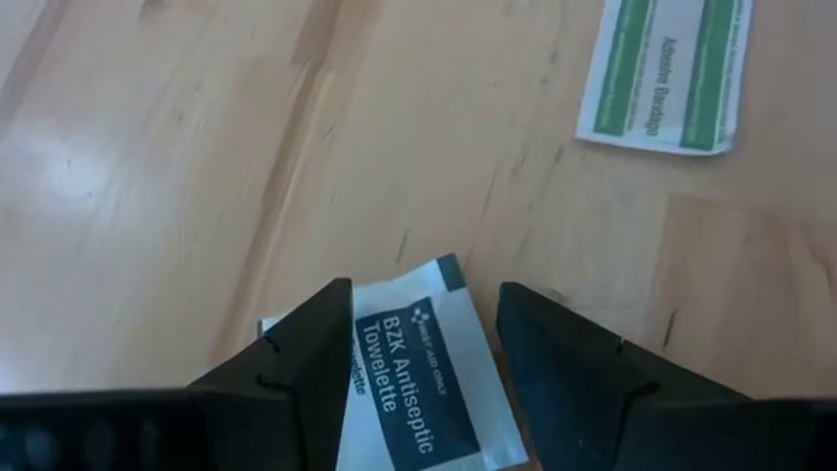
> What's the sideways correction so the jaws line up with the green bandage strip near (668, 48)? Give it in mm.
54mm to the right.
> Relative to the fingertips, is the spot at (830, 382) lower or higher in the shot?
Lower.
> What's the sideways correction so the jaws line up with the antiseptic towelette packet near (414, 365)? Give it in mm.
5mm to the left.
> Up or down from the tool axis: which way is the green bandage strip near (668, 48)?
Up.
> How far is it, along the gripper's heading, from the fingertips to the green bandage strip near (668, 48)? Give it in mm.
15mm.
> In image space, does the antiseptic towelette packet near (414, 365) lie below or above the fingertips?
Below.
